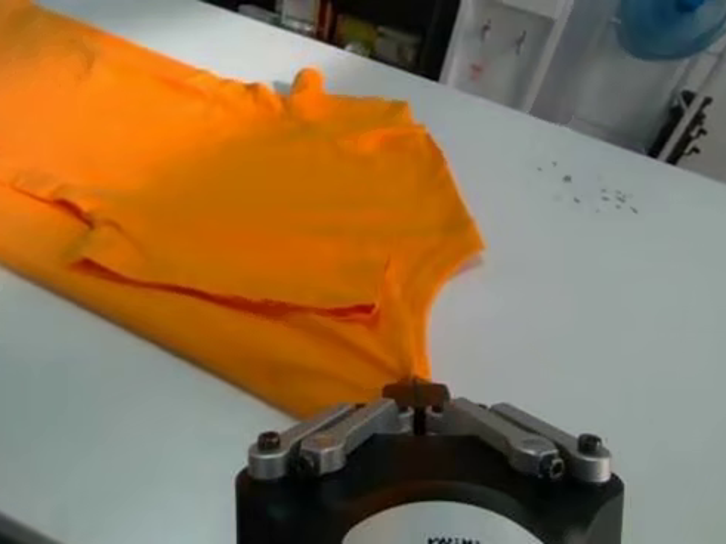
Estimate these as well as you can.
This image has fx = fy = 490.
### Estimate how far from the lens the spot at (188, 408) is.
224 millimetres.

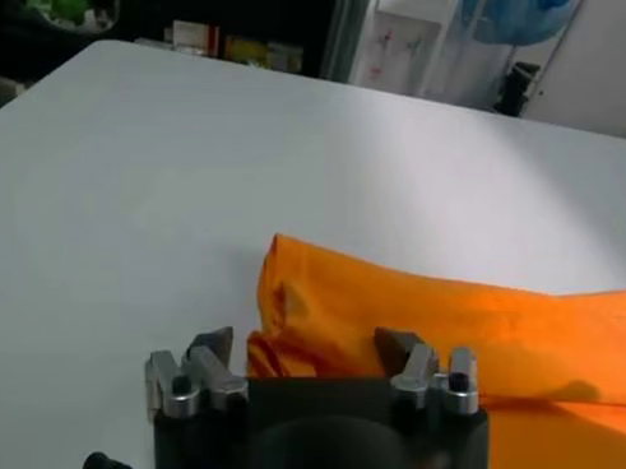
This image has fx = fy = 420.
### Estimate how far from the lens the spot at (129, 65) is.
514 millimetres.

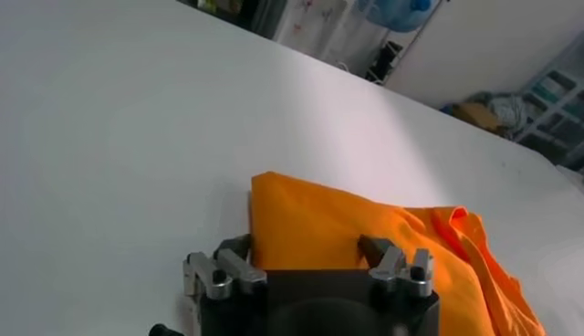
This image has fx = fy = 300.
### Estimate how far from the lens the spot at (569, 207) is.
594 millimetres.

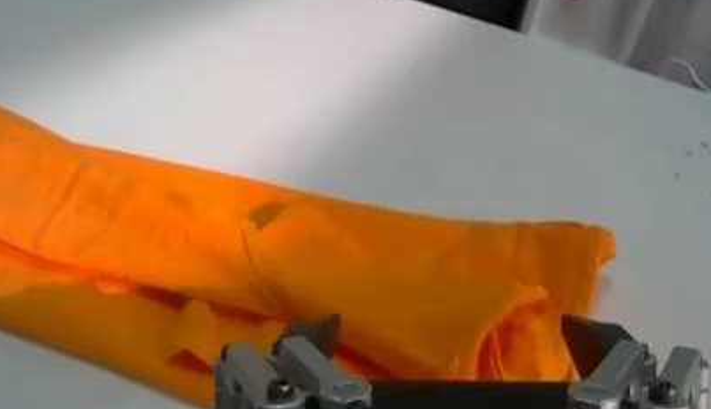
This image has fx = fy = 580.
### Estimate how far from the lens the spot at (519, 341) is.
284 millimetres.

